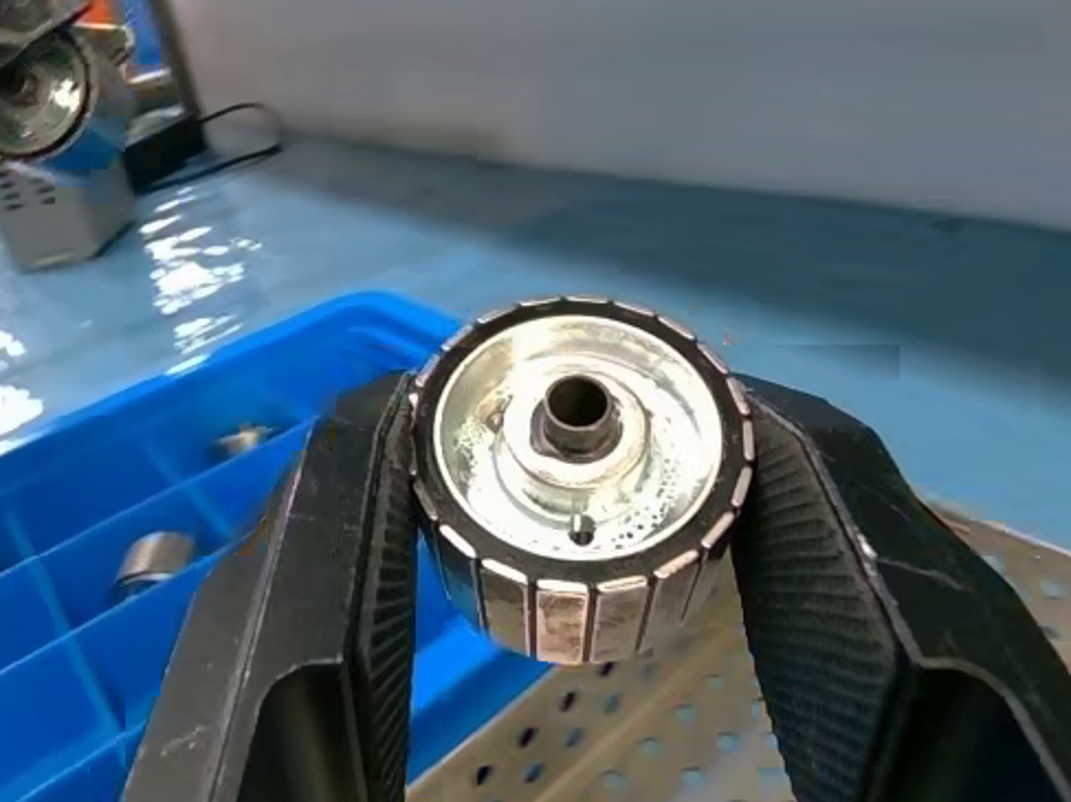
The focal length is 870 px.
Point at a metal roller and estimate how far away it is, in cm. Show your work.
Pixel: (588, 451)
Edges: (579, 297), (588, 662)
Size in the image = sqrt((588 - 579)**2 + (662 - 297)**2) = 365 px
Actual size ~ 3.7 cm
Distance = focal length * actual size / size in the image = 870 * 3.7 / 365 = 8.8 cm
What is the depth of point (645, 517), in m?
0.079
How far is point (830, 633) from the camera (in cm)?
6.6
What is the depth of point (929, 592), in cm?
6.1
